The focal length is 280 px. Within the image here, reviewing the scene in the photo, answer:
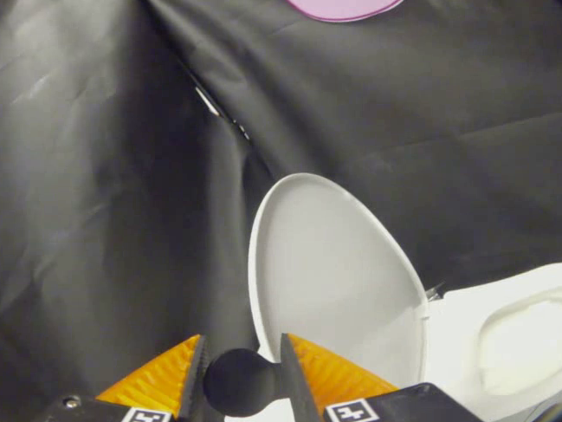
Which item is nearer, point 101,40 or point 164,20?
point 101,40

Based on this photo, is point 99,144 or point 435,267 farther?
point 435,267

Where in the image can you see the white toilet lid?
(332, 278)

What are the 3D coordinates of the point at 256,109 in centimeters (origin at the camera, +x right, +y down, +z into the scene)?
(-4.0, -21.0, 47.3)

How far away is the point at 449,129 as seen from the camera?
393 mm

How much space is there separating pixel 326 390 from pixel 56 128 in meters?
0.404

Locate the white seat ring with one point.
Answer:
(551, 281)

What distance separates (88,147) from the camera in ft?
0.926

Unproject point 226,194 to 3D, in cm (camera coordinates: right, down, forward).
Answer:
(-8.3, -2.9, 42.0)

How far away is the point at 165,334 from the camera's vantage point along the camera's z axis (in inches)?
11.36

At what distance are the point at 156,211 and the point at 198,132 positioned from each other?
177 mm

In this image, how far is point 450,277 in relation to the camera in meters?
0.522

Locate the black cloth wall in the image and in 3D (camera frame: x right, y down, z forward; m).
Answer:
(48,183), at (-0.274, -0.040, 0.245)

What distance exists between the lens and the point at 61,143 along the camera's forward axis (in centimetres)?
25.9

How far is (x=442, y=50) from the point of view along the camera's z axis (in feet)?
1.048

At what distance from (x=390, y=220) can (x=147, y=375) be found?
52.0 centimetres

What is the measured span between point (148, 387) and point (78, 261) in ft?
0.820

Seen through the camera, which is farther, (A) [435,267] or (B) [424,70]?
(A) [435,267]

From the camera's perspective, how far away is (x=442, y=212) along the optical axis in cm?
47.4

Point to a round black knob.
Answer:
(238,380)

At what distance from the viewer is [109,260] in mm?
274
